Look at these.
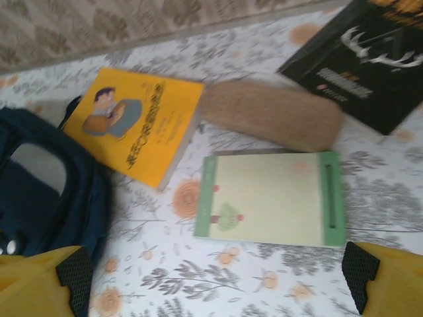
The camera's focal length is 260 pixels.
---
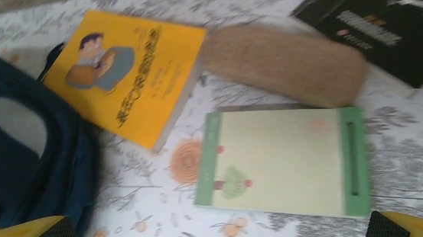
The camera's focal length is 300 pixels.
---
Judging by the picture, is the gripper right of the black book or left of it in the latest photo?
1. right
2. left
2.
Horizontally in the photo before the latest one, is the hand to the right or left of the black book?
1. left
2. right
1.
